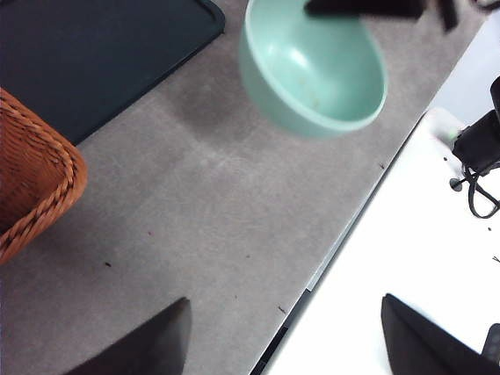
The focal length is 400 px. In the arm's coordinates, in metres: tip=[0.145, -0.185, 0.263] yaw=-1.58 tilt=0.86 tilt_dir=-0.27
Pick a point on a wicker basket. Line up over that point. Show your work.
Wicker basket: pixel (44, 175)
Where the gripper would land: (206, 372)
Offset right in the image ≈ -0.142 m
Offset up in the image ≈ 0.137 m
Image right, in the arm's axes = (cos(yaw), sin(yaw)) = (cos(-1.58), sin(-1.58)) = (-0.009, -1.000)
Image up, in the arm's axes = (-sin(yaw), cos(yaw)) = (1.000, -0.009)
Move = offset right × image right + offset up × image up = -0.142 × (-0.009, -1.000) + 0.137 × (1.000, -0.009) = (0.138, 0.141) m
Target = tip + move = (0.145, -0.185) + (0.138, 0.141) = (0.283, -0.044) m
Length of the move = √(0.138² + 0.141²) = 0.197 m
Lined up already (within 0.02 m)? 0.197 ≥ 0.02, so no
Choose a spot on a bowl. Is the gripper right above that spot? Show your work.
Bowl: pixel (313, 74)
Where the gripper would land: (206, 372)
Offset right in the image ≈ 0.065 m
Offset up in the image ≈ 0.253 m
Image right, in the arm's axes = (cos(yaw), sin(yaw)) = (cos(-1.58), sin(-1.58)) = (-0.009, -1.000)
Image up, in the arm's axes = (-sin(yaw), cos(yaw)) = (1.000, -0.009)
Move = offset right × image right + offset up × image up = 0.065 × (-0.009, -1.000) + 0.253 × (1.000, -0.009) = (0.252, -0.067) m
Target = tip + move = (0.145, -0.185) + (0.252, -0.067) = (0.397, -0.252) m
Length of the move = √(0.252² + (-0.067)²) = 0.261 m
Lined up (within 0.02 m)? 0.261 ≥ 0.02, so no
